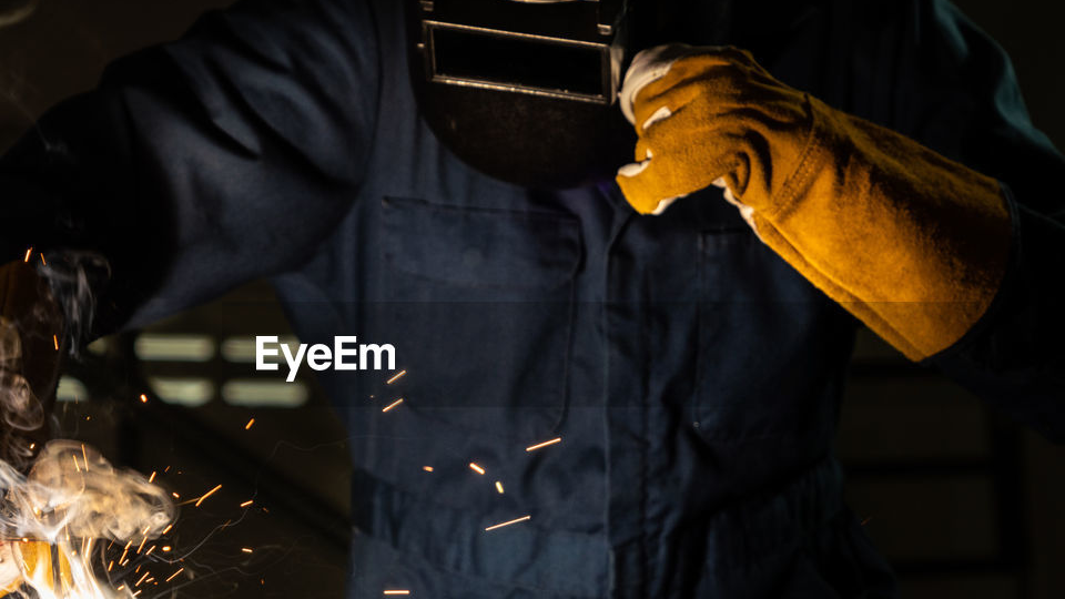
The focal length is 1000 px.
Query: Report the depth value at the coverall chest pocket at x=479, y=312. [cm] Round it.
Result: about 77 cm
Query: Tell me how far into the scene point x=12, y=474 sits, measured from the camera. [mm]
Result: about 606 mm
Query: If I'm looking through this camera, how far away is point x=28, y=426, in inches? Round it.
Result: about 25 in
